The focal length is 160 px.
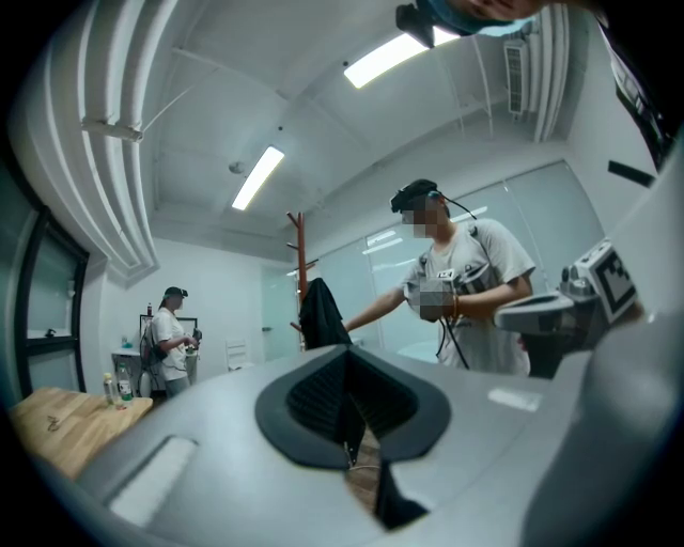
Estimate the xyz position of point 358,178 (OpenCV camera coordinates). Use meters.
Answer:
(0.300, -1.757, 2.823)

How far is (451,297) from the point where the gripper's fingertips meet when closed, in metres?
0.515

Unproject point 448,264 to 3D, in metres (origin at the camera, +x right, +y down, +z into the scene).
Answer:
(0.446, -0.028, 0.613)

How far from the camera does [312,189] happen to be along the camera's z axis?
289.6cm

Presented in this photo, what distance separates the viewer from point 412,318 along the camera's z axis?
6.956 feet

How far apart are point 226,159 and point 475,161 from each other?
3.656 m

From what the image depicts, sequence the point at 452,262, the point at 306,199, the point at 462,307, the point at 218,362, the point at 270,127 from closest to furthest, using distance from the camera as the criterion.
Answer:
the point at 462,307, the point at 452,262, the point at 270,127, the point at 218,362, the point at 306,199

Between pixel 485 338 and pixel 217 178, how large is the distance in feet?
11.590

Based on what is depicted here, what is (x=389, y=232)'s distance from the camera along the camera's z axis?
2485mm

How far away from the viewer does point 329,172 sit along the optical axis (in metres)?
2.553

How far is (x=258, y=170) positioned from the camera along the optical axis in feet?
5.325

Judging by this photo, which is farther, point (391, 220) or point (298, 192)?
point (298, 192)

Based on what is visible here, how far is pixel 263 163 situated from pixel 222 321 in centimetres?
264.3

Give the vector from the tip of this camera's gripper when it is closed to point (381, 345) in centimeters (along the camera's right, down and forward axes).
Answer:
(58.9, 111.4, 224.9)

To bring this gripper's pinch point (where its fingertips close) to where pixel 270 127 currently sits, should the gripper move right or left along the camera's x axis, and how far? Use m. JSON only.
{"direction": "left", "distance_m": 0.941}

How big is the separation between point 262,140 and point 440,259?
2.552m

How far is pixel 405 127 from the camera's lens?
180.1 centimetres

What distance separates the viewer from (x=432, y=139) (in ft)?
6.654

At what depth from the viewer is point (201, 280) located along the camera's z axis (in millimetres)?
2331

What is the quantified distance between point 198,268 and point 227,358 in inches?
66.67

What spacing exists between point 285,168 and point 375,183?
1.574m

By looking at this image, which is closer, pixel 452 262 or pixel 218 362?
pixel 452 262

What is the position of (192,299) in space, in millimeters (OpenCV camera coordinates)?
(-2554, 488, 2152)

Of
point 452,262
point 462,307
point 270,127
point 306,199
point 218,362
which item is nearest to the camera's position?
point 462,307

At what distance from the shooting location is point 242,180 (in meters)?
2.259

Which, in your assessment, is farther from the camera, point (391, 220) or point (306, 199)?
point (306, 199)

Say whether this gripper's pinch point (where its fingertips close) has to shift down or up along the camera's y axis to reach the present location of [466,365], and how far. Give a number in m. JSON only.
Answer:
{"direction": "down", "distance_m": 0.306}
